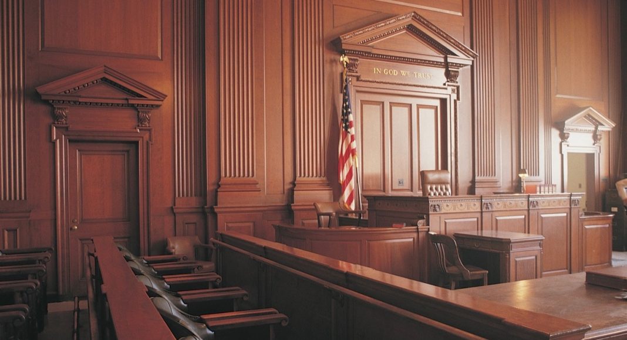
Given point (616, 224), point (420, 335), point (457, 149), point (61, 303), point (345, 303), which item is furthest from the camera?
point (616, 224)

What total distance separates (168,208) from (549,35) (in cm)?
856

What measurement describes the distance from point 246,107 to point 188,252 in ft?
7.51

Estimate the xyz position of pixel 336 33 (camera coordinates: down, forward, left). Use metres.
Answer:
(-2.27, 8.16, -0.38)

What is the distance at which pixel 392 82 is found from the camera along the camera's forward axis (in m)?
8.60

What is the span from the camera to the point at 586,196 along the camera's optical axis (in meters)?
11.4

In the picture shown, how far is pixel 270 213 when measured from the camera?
24.3ft

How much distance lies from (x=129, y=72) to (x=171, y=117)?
809mm

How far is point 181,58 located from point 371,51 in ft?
10.4

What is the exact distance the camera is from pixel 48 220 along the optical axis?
625 cm

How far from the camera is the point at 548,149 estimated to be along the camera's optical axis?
10.2 metres

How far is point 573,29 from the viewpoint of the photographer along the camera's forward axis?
1083 centimetres

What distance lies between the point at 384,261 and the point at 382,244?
0.21 m

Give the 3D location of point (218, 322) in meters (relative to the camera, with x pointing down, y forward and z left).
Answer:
(0.86, 2.77, 0.53)

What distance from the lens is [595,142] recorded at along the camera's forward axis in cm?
1093

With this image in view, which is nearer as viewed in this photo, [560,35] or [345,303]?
[345,303]

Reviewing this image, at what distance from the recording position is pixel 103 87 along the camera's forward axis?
6.51 metres

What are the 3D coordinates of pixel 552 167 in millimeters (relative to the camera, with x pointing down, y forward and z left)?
(-43, 10242, -4953)

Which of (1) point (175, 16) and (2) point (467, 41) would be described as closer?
(1) point (175, 16)

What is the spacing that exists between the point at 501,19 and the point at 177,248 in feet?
25.0

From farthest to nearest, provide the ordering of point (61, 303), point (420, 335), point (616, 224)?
point (616, 224)
point (61, 303)
point (420, 335)

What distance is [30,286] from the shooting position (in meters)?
3.37

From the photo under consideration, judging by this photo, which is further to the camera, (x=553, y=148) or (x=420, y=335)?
(x=553, y=148)
